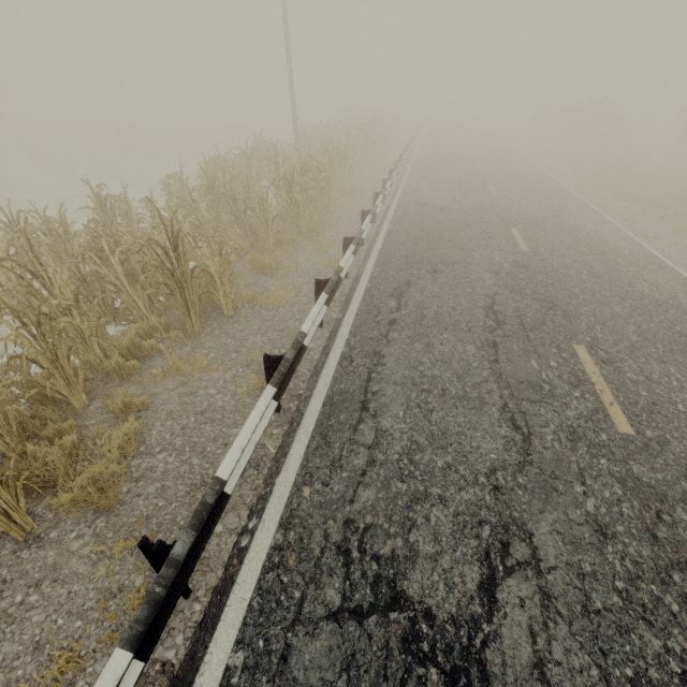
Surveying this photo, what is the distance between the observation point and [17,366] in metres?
4.34

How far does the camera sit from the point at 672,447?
3844mm

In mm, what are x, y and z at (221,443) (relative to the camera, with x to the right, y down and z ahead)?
(-1409, 1161, 3973)

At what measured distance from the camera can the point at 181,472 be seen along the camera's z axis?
3.66 m

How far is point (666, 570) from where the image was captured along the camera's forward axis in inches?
111

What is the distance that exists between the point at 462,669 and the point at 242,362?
4132 millimetres

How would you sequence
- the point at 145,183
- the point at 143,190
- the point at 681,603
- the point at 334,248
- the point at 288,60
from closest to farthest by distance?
1. the point at 681,603
2. the point at 334,248
3. the point at 143,190
4. the point at 145,183
5. the point at 288,60

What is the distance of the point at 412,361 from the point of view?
4.97m

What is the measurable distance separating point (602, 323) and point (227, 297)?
6516 millimetres

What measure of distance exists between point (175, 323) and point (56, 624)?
13.7 ft

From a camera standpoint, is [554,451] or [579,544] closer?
[579,544]

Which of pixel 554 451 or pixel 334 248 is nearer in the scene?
pixel 554 451

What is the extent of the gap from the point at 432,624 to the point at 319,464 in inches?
63.9

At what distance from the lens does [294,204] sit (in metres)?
9.13

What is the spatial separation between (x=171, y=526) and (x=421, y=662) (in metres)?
2.36

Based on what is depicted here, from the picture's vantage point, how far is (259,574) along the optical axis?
2785 mm

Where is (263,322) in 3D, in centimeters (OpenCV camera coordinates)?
(-140, -37, 603)

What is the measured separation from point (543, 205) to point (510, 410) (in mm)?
11243

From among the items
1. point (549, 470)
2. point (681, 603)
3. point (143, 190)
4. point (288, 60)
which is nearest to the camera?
point (681, 603)

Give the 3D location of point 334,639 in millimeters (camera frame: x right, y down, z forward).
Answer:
(-65, 2104, 2443)

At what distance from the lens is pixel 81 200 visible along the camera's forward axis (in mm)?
13398

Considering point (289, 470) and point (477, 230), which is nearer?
point (289, 470)

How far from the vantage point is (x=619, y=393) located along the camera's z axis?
14.8 ft
